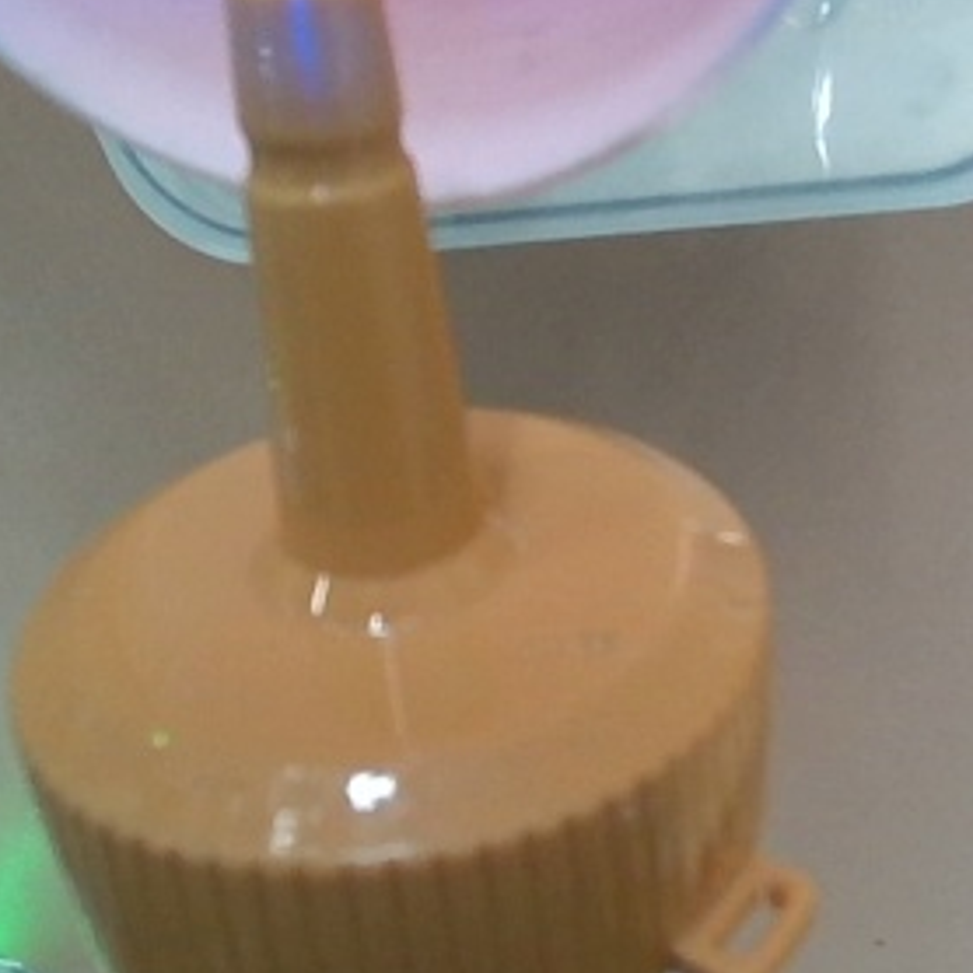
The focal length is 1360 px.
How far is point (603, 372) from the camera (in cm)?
27.2
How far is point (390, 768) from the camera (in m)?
0.073
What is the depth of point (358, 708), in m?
0.076
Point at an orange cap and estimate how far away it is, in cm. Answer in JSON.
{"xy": [393, 705], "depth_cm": 7.6}
